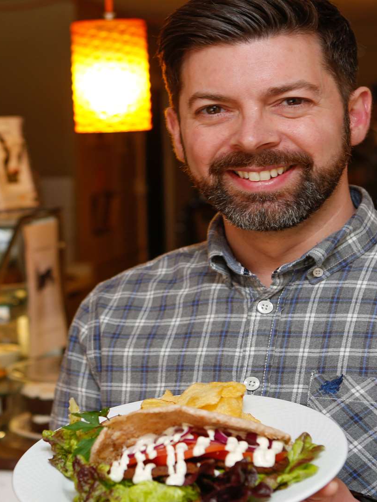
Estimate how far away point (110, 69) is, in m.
2.717
